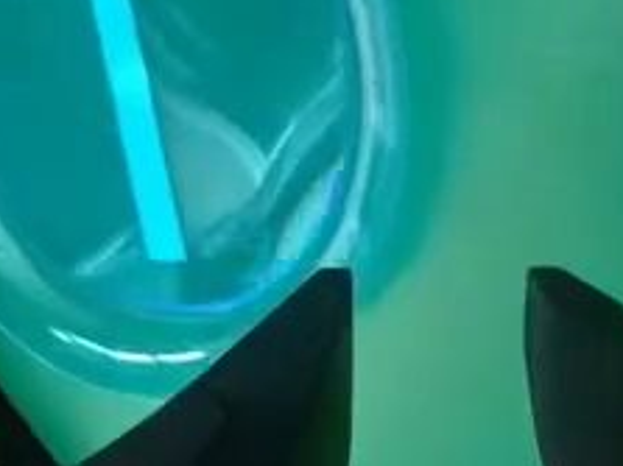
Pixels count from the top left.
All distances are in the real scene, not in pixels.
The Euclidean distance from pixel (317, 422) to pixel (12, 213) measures 21.1 cm.
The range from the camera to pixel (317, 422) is 7.3 cm.
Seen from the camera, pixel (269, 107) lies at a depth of 21.1 cm.
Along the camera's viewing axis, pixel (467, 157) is 19.0 cm out.
